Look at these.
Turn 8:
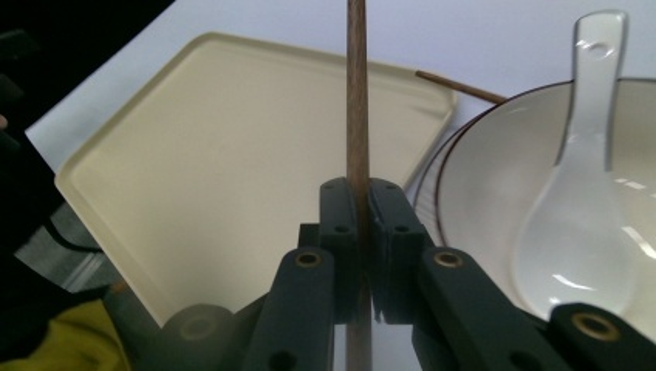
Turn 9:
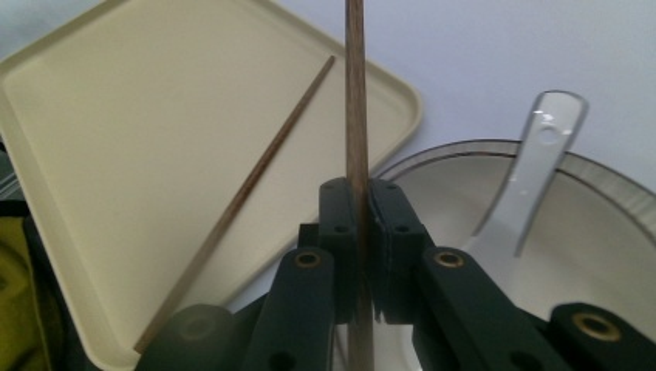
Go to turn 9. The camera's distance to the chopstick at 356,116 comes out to 4.5 inches.
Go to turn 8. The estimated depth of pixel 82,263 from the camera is 53.0 inches.
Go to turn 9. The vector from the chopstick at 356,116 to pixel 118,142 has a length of 9.9 inches.
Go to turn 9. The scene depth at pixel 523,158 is 5.2 inches.
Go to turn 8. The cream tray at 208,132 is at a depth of 13.5 inches.
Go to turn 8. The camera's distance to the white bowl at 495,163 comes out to 6.2 inches.
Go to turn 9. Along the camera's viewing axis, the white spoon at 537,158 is 5.2 inches out.
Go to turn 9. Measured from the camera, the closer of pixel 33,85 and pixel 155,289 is pixel 155,289.
